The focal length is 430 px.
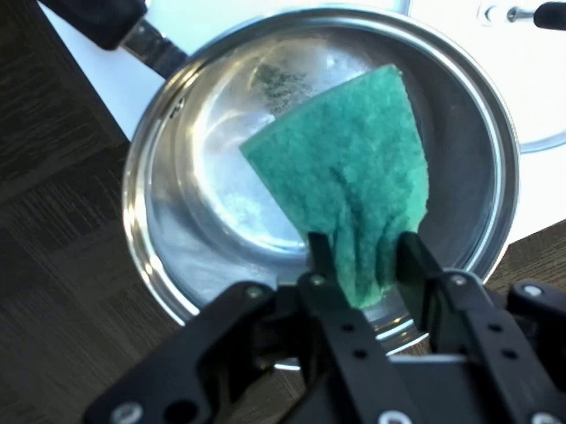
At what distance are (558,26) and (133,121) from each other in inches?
9.87

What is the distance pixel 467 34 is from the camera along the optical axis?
0.840ft

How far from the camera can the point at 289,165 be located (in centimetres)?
16.8

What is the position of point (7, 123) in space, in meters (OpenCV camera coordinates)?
(-0.530, -0.170, 0.836)

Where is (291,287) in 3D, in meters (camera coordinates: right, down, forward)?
(0.003, 0.023, 0.131)

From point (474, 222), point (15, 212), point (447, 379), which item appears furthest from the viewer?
point (15, 212)

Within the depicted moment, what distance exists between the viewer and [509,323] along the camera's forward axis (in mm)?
99

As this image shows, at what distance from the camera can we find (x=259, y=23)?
0.17 meters

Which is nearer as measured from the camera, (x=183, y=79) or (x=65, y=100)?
(x=183, y=79)

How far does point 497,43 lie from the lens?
0.26 metres

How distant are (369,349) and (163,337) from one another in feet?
3.55

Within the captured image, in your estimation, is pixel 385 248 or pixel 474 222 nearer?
pixel 385 248

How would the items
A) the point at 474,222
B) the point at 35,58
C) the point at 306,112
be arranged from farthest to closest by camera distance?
the point at 35,58 → the point at 474,222 → the point at 306,112

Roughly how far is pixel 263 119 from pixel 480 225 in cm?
12.5

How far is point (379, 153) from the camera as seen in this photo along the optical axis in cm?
16.6

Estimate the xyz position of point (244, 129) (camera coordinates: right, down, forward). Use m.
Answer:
(-0.022, -0.046, 0.242)

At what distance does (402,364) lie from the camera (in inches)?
3.71

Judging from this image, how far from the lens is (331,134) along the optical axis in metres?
0.17

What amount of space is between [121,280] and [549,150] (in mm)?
924

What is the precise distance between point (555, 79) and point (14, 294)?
1.10m

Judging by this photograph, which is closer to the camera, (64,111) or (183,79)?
(183,79)

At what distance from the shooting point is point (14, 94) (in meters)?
0.81

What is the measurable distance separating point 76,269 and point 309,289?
988mm
